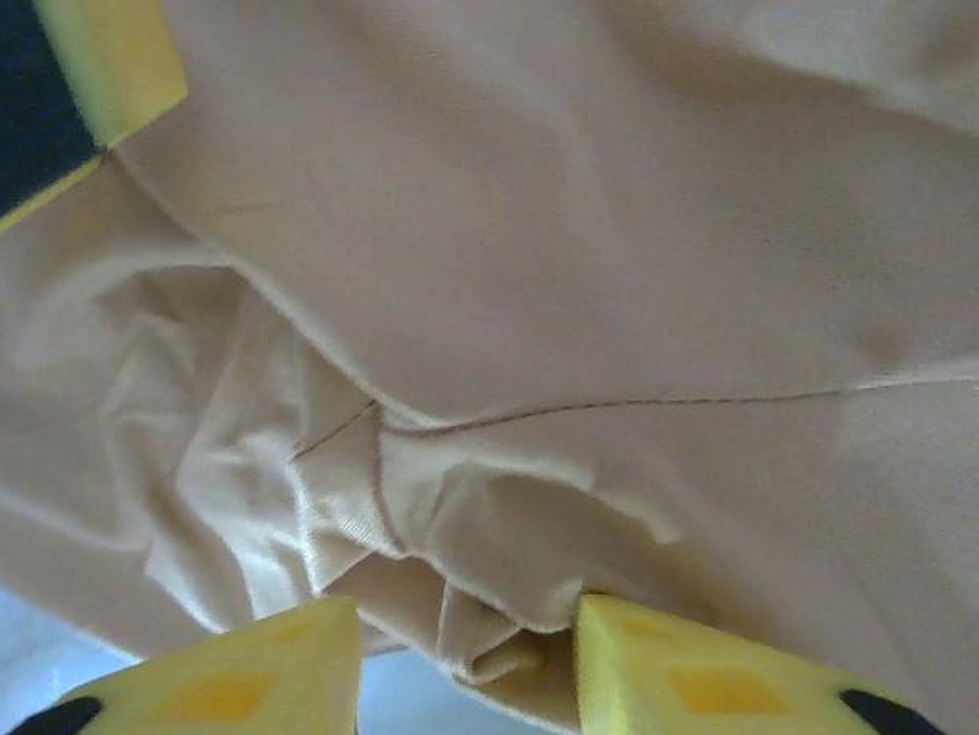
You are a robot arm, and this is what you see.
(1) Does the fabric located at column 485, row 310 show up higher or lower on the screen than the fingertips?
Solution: Higher.
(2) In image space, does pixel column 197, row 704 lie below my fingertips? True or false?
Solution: True.
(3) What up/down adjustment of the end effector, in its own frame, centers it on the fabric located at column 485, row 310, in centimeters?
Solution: Up: 4.1cm.
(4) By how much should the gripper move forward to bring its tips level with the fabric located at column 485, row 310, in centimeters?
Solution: Approx. 2.3cm.
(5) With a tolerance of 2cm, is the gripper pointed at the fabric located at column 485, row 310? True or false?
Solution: False.
